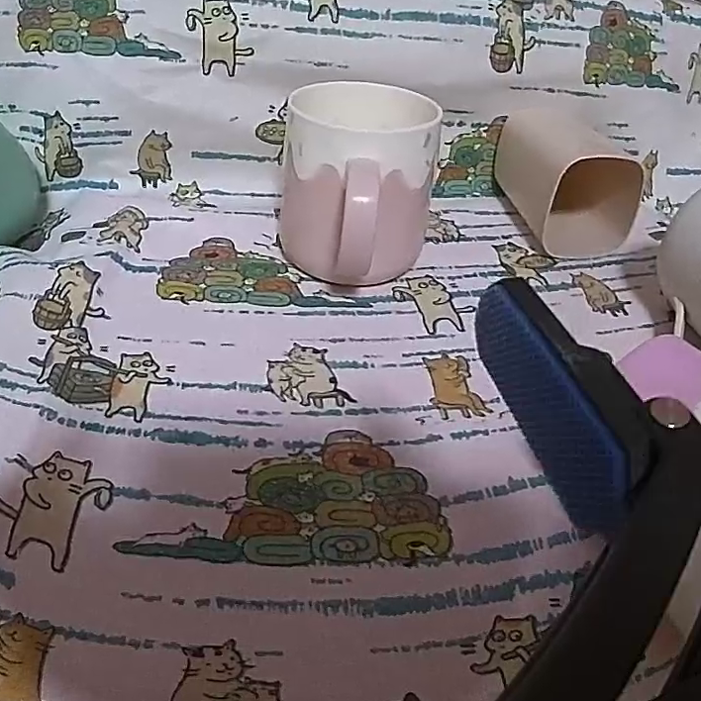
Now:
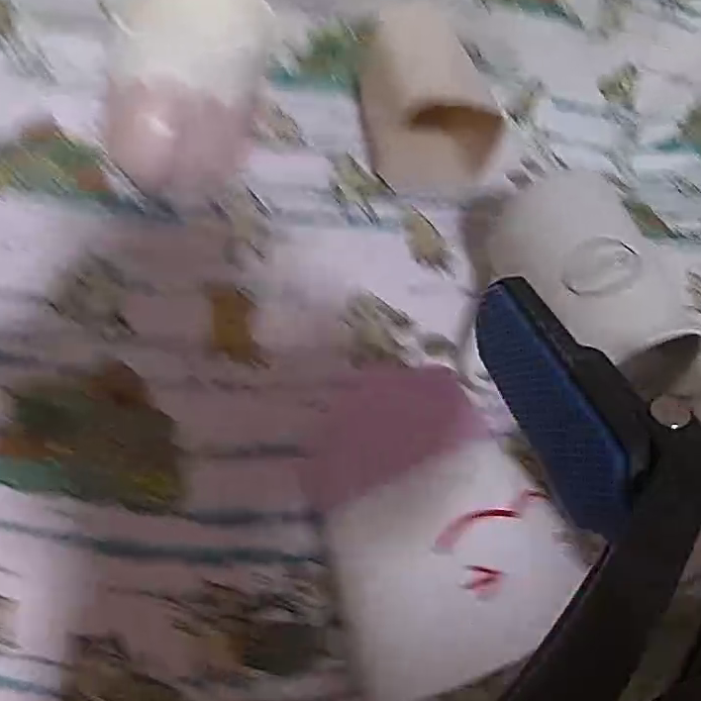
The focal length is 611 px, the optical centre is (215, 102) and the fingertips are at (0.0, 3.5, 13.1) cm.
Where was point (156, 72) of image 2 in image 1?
[343, 155]
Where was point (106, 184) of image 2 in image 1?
[292, 287]
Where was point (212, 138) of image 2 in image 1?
[400, 217]
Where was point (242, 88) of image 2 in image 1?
[417, 171]
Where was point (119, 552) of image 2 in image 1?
[394, 609]
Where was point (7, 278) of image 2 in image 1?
[211, 371]
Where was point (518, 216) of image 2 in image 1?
[679, 236]
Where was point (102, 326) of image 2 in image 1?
[323, 402]
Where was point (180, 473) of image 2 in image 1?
[442, 521]
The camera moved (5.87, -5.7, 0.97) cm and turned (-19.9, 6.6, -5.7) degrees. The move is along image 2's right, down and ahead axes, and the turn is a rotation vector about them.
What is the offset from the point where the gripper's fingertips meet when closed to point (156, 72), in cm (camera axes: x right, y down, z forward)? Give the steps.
Same point in image 1: (343, 155)
Lens distortion: small
Without the rotation = (343, 155) rotated by (19.9, -6.6, 5.7) degrees = (278, -51)
Disparity in y = -51 - 72 = -123 px
Pixels from centre = -51 - 102 = -153 px
Depth = (focal length * move down - pixels from centre * move ahead) / disparity = (611 * (-5.7) - (-153) * 0.97) / (-123) = (-3482.7 - (-148.41)) / (-123) = -3334.29 / (-123) = 27.1 cm
Right of the camera = (x - centre x) * depth / focal length = (156 - 215) * 27.1 / 611 = -2.6 cm
Down from the camera = (y - centre y) * depth / focal length = (72 - 102) * 27.1 / 611 = -1.3 cm
Offset = (right, down, depth) - fingertips = (-2.6, -1.3, 27.1) - (0.0, 3.5, 13.1) = (-2.6, -4.8, 14.0) cm
Between the fingers? no
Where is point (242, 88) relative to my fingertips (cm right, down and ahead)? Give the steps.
Same point in image 1: (417, 171)
Lens distortion: small
Without the rotation = (417, 171) rotated by (19.9, -6.6, 5.7) degrees = (346, -27)
Disparity in y = -27 - 88 = -115 px
Pixels from centre = -27 - 102 = -129 px
Depth = (focal length * move down - pixels from centre * move ahead) / disparity = (611 * (-5.7) - (-129) * 0.97) / (-115) = (-3482.7 - (-125.13)) / (-115) = -3357.57 / (-115) = 29.2 cm
Right of the camera = (x - centre x) * depth / focal length = (242 - 215) * 29.2 / 611 = 1.3 cm
Down from the camera = (y - centre y) * depth / focal length = (88 - 102) * 29.2 / 611 = -0.7 cm
Offset = (right, down, depth) - fingertips = (1.3, -0.7, 29.2) - (0.0, 3.5, 13.1) = (1.3, -4.2, 16.1) cm
Between the fingers? no
